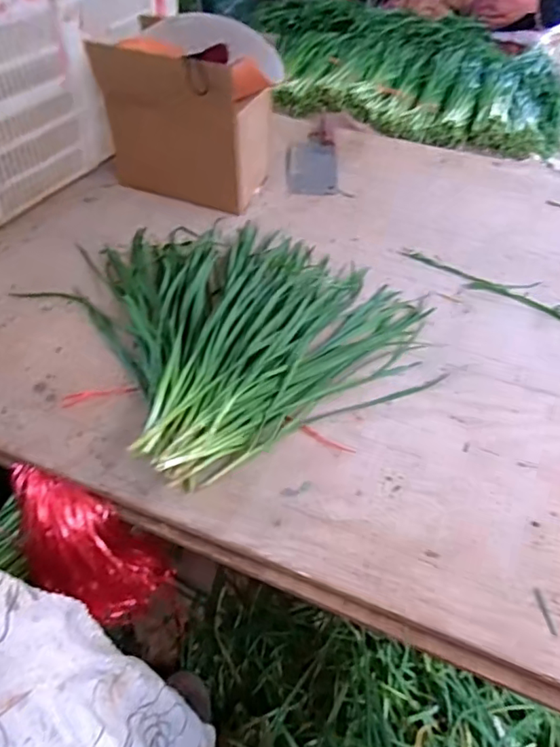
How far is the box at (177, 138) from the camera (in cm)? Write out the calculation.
Opposite edges: (89, 63), (272, 100)
Physical span ~ 28.9 cm
Apparent span = sqrt((272 - 89)**2 + (100 - 63)**2) = 187 px
Focal length ~ 530 px
Depth = focal length * physical span / apparent span = 530 * 28.9 / 187 = 81.9 cm
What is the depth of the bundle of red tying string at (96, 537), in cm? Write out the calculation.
Opposite edges: (10, 483), (173, 582)
Physical span ~ 19.7 cm
Apparent span = sqrt((173 - 10)**2 + (582 - 483)**2) = 191 px
Depth = focal length * physical span / apparent span = 530 * 19.7 / 191 = 54.7 cm
